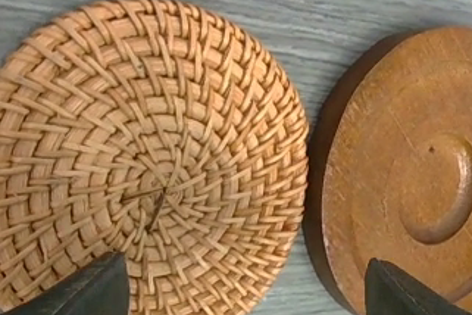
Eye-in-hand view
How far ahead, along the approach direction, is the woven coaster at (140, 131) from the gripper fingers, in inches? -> 1.0 in
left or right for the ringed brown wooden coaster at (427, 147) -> Right
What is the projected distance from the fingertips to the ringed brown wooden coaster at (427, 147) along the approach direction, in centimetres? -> 5.8 cm
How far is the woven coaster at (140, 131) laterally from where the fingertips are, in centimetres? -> Left: 2.7 cm
